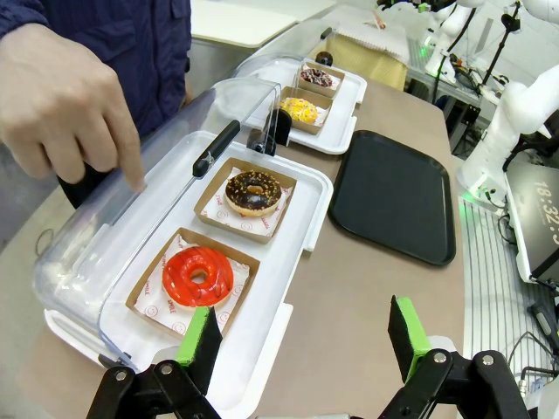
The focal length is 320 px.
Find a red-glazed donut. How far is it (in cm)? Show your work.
Location: (190, 262)
Opposite edges: (162, 276), (232, 276)
Size in pixels = 232 - 162 = 70 px
Physical size ≈ 9.2 cm
Depth = focal length * physical size / size in pixels = 320 * 9.2 / 70 = 42.1 cm
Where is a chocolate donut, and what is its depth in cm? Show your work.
Location: (253, 192)
Opposite edges: (225, 193), (280, 193)
Size in pixels = 280 - 225 = 55 px
Physical size ≈ 9.1 cm
Depth = focal length * physical size / size in pixels = 320 * 9.1 / 55 = 52.9 cm
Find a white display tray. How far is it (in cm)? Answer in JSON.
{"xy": [233, 394], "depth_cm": 33.2}
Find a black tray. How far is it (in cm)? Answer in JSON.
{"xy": [390, 200], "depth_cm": 61.4}
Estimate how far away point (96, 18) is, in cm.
39.1
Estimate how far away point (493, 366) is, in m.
0.078
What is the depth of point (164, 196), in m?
0.515
